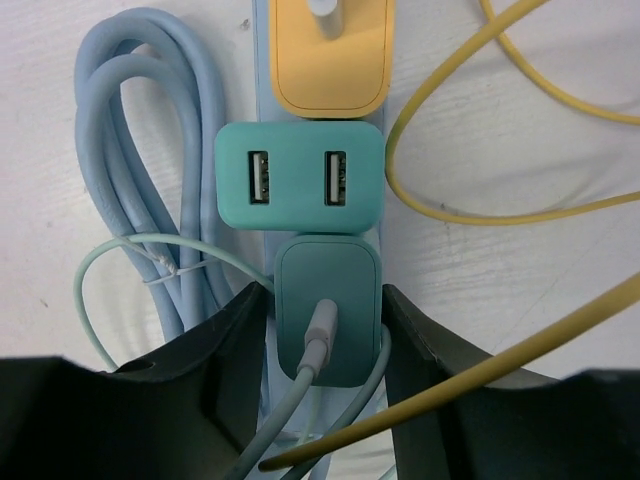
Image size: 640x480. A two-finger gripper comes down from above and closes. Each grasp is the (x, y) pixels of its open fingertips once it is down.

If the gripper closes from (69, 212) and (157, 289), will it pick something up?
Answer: Yes

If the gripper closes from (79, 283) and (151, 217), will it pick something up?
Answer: No

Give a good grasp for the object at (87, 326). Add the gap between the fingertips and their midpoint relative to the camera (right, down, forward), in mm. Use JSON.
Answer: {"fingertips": [[65, 264], [122, 294]], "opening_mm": 29, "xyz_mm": [-106, 15, 176]}

